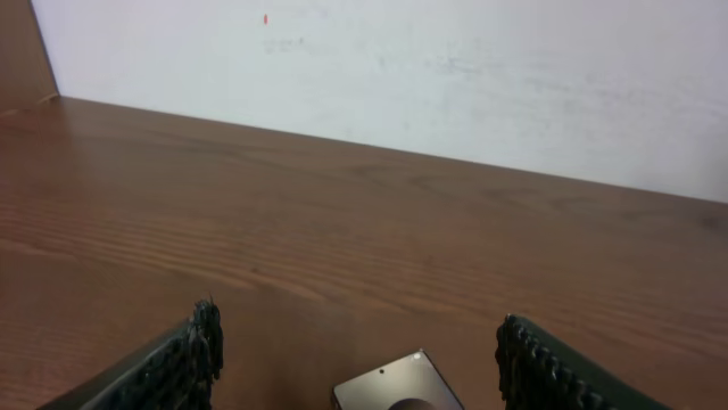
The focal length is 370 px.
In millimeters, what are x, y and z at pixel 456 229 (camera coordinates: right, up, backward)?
(108, -28, -444)

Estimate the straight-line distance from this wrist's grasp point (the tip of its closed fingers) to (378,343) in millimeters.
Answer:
209

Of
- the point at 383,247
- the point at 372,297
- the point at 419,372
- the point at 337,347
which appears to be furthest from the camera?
the point at 383,247

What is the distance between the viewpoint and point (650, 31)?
1.667 ft

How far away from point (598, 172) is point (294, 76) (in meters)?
0.526

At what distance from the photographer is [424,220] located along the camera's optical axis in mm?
449

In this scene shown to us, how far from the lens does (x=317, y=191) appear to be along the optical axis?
46.9 cm

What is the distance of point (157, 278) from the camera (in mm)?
312

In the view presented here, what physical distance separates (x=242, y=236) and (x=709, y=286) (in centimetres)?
52.5

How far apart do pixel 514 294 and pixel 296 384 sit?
0.737 feet

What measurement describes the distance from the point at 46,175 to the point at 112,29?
269mm

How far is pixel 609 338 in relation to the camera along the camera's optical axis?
330 millimetres

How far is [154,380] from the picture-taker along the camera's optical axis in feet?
0.219

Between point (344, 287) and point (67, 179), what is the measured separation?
0.344m

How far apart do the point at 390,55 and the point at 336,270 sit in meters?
0.347

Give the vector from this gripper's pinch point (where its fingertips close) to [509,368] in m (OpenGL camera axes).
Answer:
(0.037, -0.007, 0.003)

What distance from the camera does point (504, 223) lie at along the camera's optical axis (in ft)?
1.546

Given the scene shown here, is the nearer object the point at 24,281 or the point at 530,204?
the point at 24,281

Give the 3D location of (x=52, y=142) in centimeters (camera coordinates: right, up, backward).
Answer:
(-41.1, 8.2, -47.8)

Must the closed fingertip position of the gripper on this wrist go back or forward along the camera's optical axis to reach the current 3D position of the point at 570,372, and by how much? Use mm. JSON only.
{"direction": "back", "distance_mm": 29}

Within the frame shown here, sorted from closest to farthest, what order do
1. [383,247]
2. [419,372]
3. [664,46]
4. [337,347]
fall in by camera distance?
1. [419,372]
2. [337,347]
3. [383,247]
4. [664,46]

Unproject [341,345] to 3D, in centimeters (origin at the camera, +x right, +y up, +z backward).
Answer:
(-1.9, -10.7, -28.3)

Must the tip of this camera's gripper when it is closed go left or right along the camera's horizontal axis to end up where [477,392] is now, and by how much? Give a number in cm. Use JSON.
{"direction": "right", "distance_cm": 8.1}

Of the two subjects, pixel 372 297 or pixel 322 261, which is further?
pixel 322 261

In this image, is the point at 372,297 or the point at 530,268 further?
the point at 530,268

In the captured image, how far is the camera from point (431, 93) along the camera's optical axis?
1.869 ft

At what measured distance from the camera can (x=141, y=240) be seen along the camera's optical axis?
1.143 ft
